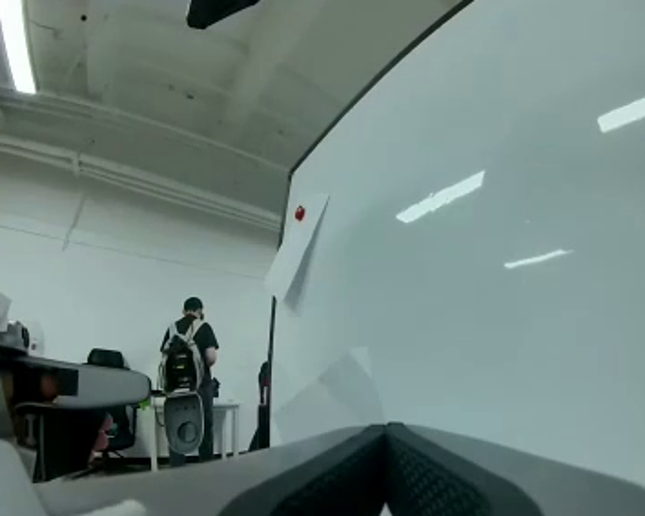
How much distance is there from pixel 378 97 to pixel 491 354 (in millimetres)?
411

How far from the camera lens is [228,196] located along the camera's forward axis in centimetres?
314.9

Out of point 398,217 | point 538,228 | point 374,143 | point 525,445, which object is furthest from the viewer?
point 374,143

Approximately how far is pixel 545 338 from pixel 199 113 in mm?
3669

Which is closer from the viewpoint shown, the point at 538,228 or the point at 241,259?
the point at 538,228

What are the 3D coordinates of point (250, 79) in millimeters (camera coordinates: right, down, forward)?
(-781, -1787, 2615)

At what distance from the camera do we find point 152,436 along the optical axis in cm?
198.2

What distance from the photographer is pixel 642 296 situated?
87 millimetres

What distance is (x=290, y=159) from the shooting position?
373.0cm

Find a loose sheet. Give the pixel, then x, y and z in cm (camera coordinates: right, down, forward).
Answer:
(297, 248), at (-4.6, -1.7, 51.7)

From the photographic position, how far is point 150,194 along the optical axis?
2.752 metres

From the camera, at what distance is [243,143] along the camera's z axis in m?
3.419

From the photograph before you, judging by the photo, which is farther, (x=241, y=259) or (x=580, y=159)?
(x=241, y=259)

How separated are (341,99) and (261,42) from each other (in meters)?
1.004

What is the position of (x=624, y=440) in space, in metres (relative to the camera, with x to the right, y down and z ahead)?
(0.159, 0.099, 0.073)

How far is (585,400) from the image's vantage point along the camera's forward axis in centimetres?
10.1

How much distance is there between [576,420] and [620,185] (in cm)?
15.2

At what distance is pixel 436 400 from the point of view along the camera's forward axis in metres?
0.198
